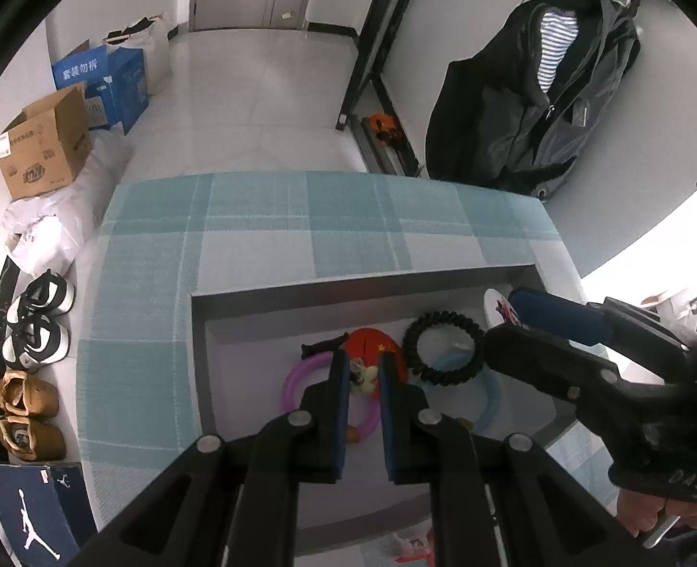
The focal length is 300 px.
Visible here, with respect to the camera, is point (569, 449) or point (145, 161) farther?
point (145, 161)

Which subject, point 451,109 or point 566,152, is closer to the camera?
point 566,152

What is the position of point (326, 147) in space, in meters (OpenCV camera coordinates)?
(-0.073, -0.439, 0.878)

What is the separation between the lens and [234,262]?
0.174m

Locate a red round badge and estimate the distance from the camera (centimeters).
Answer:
(368,344), 15.6 centimeters

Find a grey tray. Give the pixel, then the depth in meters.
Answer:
[313, 293], 0.119 meters

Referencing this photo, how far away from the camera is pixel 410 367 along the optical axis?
0.156 meters

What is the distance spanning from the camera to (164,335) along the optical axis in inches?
5.53

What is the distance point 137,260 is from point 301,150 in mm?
801

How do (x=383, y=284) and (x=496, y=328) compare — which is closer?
(x=496, y=328)

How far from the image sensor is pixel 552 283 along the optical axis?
0.777 feet

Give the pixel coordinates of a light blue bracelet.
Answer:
(490, 393)

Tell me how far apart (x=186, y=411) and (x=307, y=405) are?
8.7 cm

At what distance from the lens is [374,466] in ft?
0.435

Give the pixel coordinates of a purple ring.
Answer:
(296, 377)

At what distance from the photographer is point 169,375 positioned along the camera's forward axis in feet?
0.432

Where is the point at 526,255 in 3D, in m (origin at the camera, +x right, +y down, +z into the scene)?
(0.170, -0.028, 0.244)

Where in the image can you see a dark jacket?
(542,92)

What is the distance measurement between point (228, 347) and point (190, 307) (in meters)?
0.055

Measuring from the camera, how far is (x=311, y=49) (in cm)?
133.5

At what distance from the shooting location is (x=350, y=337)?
6.10 inches

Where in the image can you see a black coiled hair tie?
[444,348]

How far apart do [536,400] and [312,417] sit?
0.151 meters
